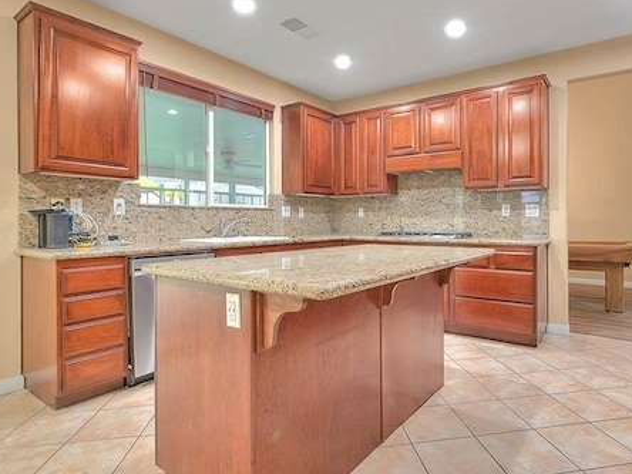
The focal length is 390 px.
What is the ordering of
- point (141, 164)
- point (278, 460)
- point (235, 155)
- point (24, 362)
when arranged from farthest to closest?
1. point (235, 155)
2. point (141, 164)
3. point (24, 362)
4. point (278, 460)

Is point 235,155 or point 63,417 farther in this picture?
point 235,155

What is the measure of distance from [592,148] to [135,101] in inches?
252

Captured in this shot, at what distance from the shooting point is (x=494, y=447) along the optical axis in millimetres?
1763

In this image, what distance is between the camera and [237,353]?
129 centimetres

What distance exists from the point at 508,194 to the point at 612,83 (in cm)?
367

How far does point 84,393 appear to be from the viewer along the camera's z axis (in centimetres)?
253

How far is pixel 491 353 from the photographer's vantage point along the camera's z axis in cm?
302

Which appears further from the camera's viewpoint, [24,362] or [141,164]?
[141,164]

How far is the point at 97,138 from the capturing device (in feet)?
9.14

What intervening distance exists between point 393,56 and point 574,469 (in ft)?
11.5

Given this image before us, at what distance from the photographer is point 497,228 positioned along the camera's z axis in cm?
381

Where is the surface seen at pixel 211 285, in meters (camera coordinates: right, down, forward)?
(-0.34, 0.16, 1.37)

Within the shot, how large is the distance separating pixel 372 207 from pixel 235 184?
5.56 ft

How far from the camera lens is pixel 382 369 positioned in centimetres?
188

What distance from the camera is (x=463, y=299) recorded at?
347 cm

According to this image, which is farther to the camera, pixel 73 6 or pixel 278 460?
pixel 73 6

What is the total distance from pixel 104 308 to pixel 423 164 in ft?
10.1

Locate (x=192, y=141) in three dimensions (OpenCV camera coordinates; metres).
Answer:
(-1.13, -0.91, 3.86)

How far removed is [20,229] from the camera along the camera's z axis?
109 inches

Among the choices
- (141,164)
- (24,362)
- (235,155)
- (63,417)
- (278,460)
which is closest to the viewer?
(278,460)

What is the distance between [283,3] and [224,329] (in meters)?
2.55

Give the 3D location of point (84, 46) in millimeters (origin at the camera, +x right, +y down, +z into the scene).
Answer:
(-1470, -1239, 2717)
